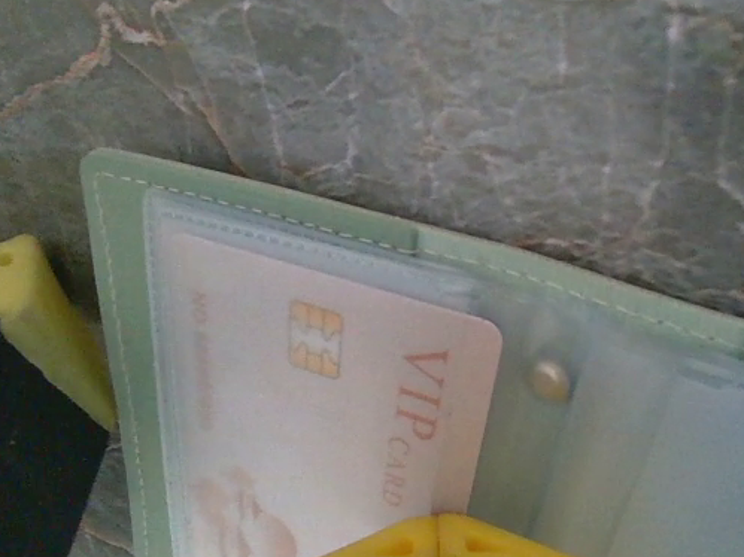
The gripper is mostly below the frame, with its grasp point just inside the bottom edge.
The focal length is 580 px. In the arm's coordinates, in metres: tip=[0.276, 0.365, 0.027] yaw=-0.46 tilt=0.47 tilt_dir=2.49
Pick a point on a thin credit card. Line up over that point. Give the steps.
Thin credit card: pixel (327, 396)
Where the gripper would land: (458, 513)
Offset right in the image ≈ -0.022 m
Offset up in the image ≈ 0.020 m
Image right, in the arm's axes = (cos(yaw), sin(yaw)) = (cos(-0.46), sin(-0.46)) = (0.896, -0.444)
Image up, in the arm's axes = (-sin(yaw), cos(yaw)) = (0.444, 0.896)
Move = offset right × image right + offset up × image up = -0.022 × (0.896, -0.444) + 0.020 × (0.444, 0.896) = (-0.011, 0.028) m
New position = tip + move = (0.276, 0.365) + (-0.011, 0.028) = (0.265, 0.393) m
Length of the move = √((-0.011)² + 0.028²) = 0.030 m
Lined up already (within 0.02 m)? 0.030 ≥ 0.02, so no
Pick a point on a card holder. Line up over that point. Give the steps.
Card holder: pixel (714, 456)
Where the gripper would land: (458, 513)
Offset right in the image ≈ 0.037 m
Offset up in the image ≈ 0.023 m
Image right, in the arm's axes = (cos(yaw), sin(yaw)) = (cos(-0.46), sin(-0.46)) = (0.896, -0.444)
Image up, in the arm's axes = (-sin(yaw), cos(yaw)) = (0.444, 0.896)
Move = offset right × image right + offset up × image up = 0.037 × (0.896, -0.444) + 0.023 × (0.444, 0.896) = (0.043, 0.004) m
New position = tip + move = (0.276, 0.365) + (0.043, 0.004) = (0.319, 0.369) m
Length of the move = √(0.043² + 0.004²) = 0.043 m
Lined up already (within 0.02 m)? 0.043 ≥ 0.02, so no
